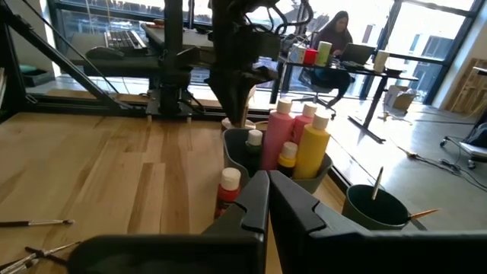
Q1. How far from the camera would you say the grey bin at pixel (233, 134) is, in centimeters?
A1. 52.8

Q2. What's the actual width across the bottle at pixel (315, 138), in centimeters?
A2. 4.9

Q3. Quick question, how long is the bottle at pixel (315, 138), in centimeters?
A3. 12.9

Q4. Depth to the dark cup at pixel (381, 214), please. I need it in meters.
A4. 0.358

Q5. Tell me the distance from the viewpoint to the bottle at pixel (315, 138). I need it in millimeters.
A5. 434

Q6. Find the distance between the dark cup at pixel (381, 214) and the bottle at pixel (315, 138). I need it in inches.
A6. 6.1

